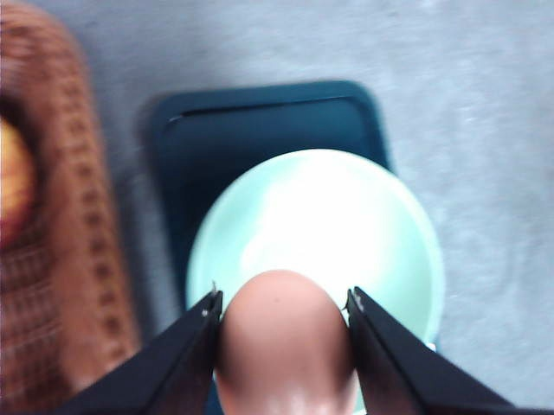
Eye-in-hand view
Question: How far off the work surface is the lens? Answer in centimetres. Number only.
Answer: 24.9

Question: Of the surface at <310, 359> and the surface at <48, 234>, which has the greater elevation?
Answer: surface at <310, 359>

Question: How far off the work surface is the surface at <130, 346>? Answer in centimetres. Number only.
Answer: 6.0

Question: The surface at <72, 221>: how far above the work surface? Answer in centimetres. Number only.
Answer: 5.4

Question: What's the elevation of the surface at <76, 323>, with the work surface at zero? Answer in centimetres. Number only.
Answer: 3.8

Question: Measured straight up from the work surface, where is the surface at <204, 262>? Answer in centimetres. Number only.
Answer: 5.5

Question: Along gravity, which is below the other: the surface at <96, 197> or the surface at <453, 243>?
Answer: surface at <453, 243>

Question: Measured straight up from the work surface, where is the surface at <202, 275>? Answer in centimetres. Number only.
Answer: 5.5

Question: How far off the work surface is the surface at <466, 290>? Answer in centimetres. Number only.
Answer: 0.0

